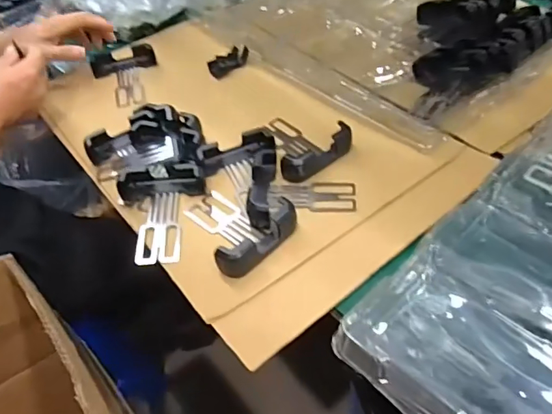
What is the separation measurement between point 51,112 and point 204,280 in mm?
403

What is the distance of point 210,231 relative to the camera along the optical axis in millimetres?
507

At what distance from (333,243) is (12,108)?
42.5cm

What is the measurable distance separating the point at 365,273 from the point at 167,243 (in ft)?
0.679

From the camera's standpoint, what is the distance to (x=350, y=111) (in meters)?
0.602

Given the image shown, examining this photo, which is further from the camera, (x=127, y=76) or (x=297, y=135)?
(x=127, y=76)

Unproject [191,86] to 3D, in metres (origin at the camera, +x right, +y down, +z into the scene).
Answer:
(-0.124, -0.177, 0.695)

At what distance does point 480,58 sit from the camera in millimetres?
573

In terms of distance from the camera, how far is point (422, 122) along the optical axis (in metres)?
0.577

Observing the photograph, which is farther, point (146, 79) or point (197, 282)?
point (146, 79)

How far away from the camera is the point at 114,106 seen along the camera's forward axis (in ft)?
2.210

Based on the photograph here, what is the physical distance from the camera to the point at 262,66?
0.697m

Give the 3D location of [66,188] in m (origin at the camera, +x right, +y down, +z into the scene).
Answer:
(-0.375, -0.033, 0.844)

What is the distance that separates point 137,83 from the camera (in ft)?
2.339

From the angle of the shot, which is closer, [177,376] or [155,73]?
[155,73]

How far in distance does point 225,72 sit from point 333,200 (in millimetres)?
297

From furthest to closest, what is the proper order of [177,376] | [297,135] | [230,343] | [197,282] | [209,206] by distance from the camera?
[177,376], [297,135], [209,206], [197,282], [230,343]

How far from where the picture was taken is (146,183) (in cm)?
55.3

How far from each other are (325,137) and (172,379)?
0.825 m

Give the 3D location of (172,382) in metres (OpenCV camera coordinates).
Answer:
(-0.253, 0.428, 1.156)

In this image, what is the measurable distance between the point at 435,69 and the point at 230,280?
40.3cm

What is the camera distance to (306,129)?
1.980ft

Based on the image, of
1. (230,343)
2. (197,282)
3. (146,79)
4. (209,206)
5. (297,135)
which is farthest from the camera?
(146,79)
